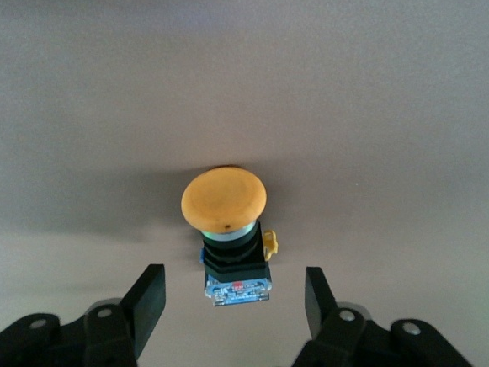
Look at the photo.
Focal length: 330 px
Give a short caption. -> Push-button switch between gripper fingers
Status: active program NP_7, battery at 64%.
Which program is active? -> The active program is NP_7.
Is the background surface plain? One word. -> Yes
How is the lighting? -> The lighting is soft and somewhat dim, with diffuse shadows on the surface.
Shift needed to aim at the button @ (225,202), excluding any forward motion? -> left 0.3 centimetres and up 4.9 centimetres
